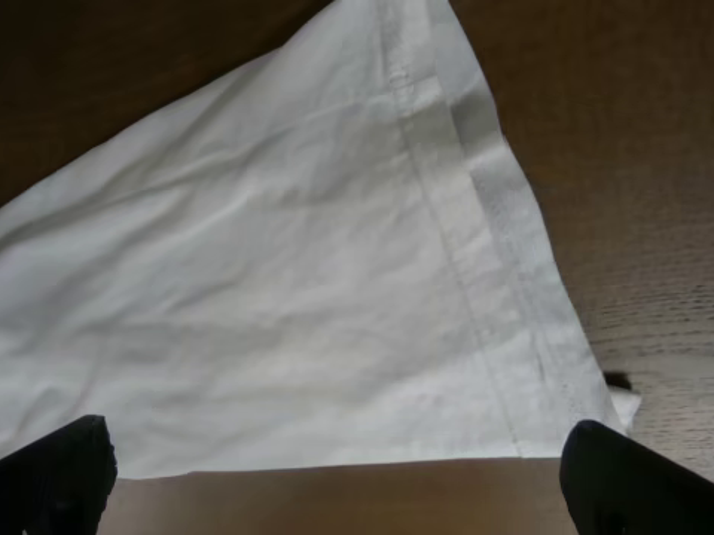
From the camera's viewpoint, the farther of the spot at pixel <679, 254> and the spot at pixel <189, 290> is the spot at pixel <189, 290>.
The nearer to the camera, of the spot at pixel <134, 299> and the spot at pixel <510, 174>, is the spot at pixel <510, 174>.
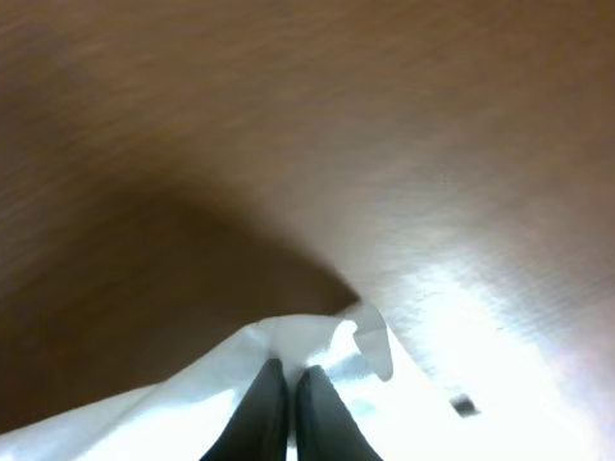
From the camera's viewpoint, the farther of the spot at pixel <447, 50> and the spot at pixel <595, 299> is the spot at pixel <595, 299>.
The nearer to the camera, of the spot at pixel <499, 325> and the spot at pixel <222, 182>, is the spot at pixel <222, 182>.
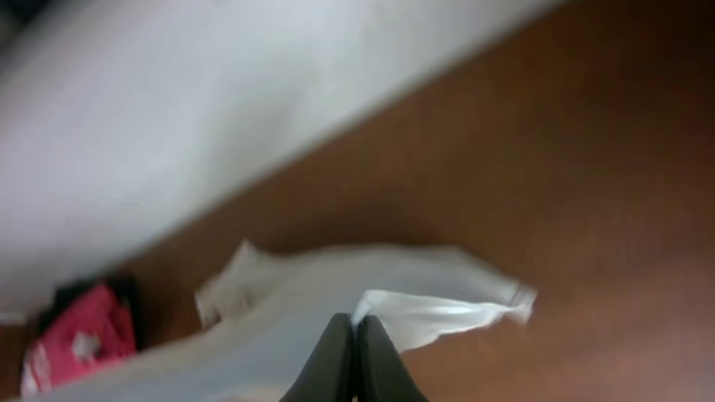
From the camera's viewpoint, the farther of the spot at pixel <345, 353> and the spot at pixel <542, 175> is the spot at pixel <542, 175>.
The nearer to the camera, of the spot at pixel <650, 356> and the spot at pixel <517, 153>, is the spot at pixel <650, 356>.
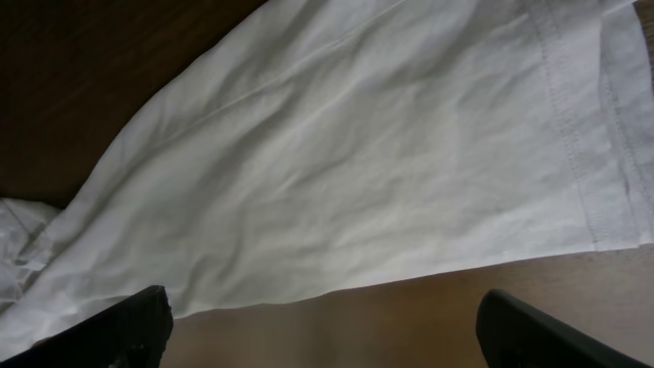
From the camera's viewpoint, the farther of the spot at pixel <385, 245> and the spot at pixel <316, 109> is the spot at pixel <385, 245>.
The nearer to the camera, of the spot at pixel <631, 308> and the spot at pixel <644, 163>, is the spot at pixel <644, 163>.
